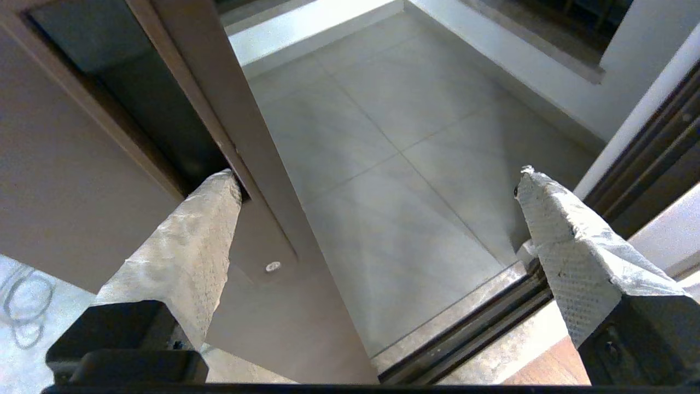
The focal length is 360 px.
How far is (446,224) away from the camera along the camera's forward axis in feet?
4.464

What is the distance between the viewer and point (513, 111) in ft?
5.211

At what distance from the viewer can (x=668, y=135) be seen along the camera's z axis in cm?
57.0

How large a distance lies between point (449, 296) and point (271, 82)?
133.4 cm

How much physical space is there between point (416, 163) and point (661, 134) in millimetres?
954

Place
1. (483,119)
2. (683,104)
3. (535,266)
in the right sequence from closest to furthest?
1. (683,104)
2. (535,266)
3. (483,119)

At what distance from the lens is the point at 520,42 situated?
148.0cm

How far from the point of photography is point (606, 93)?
127.3 centimetres

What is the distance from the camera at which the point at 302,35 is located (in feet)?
6.261

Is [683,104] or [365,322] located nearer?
[683,104]

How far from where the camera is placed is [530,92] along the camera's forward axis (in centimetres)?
157.0

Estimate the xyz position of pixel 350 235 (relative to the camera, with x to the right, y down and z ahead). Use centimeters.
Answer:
(0.3, 13.1, 137.1)

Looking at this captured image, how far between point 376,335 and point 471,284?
1.235ft

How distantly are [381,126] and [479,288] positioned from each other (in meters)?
0.805

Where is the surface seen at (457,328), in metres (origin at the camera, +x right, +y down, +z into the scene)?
(0.351, 0.413, 1.154)

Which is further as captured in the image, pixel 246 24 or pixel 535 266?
pixel 246 24

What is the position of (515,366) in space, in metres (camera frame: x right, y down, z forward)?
(0.493, 0.489, 1.048)

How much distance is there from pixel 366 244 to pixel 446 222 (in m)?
0.318

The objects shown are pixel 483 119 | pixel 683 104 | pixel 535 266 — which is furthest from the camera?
pixel 483 119

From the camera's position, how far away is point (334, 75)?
1.797 metres

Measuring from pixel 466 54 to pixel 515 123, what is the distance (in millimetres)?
465

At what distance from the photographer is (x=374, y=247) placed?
4.388ft
